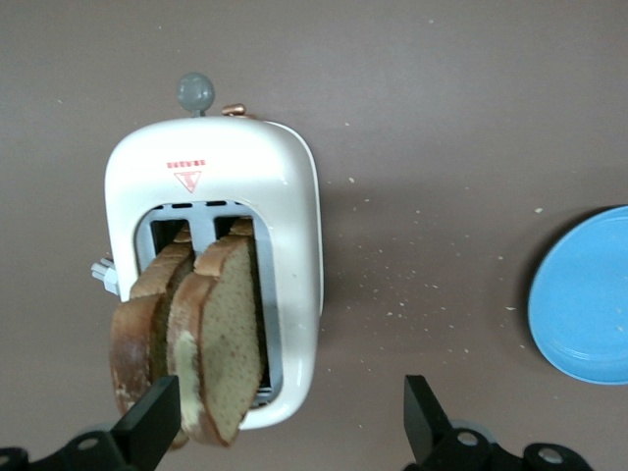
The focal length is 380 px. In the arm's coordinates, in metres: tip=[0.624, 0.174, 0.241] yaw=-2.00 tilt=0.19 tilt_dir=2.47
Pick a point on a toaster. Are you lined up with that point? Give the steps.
Toaster: pixel (201, 171)
Spot straight below the gripper: (308, 294)
Error right in the picture ≈ -0.061 m
Error up in the picture ≈ 0.084 m
Picture right, in the arm's axes = (cos(yaw), sin(yaw)) = (cos(-2.00), sin(-2.00)) = (-0.416, -0.909)
Picture up, in the arm's axes = (-sin(yaw), cos(yaw)) = (0.909, -0.416)
Move = error right × picture right + error up × picture up = -0.061 × (-0.416, -0.909) + 0.084 × (0.909, -0.416) = (0.102, 0.021) m
New position = tip + move = (0.624, 0.174) + (0.102, 0.021) = (0.726, 0.195) m
Length of the move = √(0.102² + 0.021²) = 0.104 m
Lined up (within 0.02 m)? 0.104 ≥ 0.02, so no
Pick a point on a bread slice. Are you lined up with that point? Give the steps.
Bread slice: pixel (214, 357)
Spot straight below the gripper: (308, 294)
Error right in the picture ≈ -0.044 m
Error up in the picture ≈ -0.006 m
Picture right, in the arm's axes = (cos(yaw), sin(yaw)) = (cos(-2.00), sin(-2.00)) = (-0.416, -0.909)
Picture up, in the arm's axes = (-sin(yaw), cos(yaw)) = (0.909, -0.416)
Move = error right × picture right + error up × picture up = -0.044 × (-0.416, -0.909) + (-0.006) × (0.909, -0.416) = (0.013, 0.042) m
New position = tip + move = (0.624, 0.174) + (0.013, 0.042) = (0.637, 0.216) m
Length of the move = √(0.013² + 0.042²) = 0.044 m
Lined up (within 0.02 m)? 0.044 ≥ 0.02, so no
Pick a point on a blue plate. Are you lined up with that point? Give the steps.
Blue plate: pixel (579, 294)
Spot straight below the gripper: (308, 294)
Error right in the picture ≈ 0.280 m
Error up in the picture ≈ -0.067 m
Picture right, in the arm's axes = (cos(yaw), sin(yaw)) = (cos(-2.00), sin(-2.00)) = (-0.416, -0.909)
Picture up, in the arm's axes = (-sin(yaw), cos(yaw)) = (0.909, -0.416)
Move = error right × picture right + error up × picture up = 0.280 × (-0.416, -0.909) + (-0.067) × (0.909, -0.416) = (-0.177, -0.227) m
New position = tip + move = (0.624, 0.174) + (-0.177, -0.227) = (0.447, -0.053) m
Length of the move = √((-0.177)² + (-0.227)²) = 0.288 m
Lined up (within 0.02 m)? 0.288 ≥ 0.02, so no
